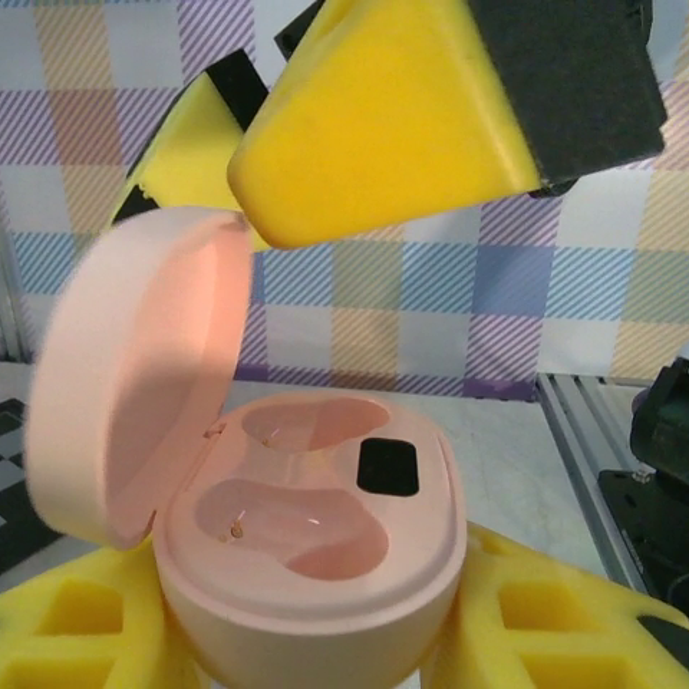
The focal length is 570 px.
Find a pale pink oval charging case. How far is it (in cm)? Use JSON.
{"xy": [303, 516], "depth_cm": 7.0}
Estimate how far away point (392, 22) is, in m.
0.07
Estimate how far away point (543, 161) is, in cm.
7.3
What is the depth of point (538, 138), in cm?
7.2
